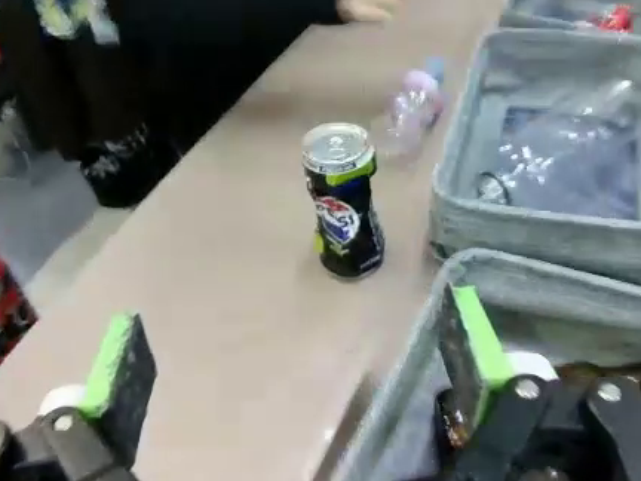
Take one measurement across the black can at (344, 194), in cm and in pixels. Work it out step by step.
True size ≈ 13.5 cm
Opposite edges: (334, 124), (356, 278)
Size in pixels = sqrt((356 - 334)^2 + (278 - 124)^2) = 156 px
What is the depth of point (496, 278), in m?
0.36
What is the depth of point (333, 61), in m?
0.76
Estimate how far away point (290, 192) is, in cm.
56.3
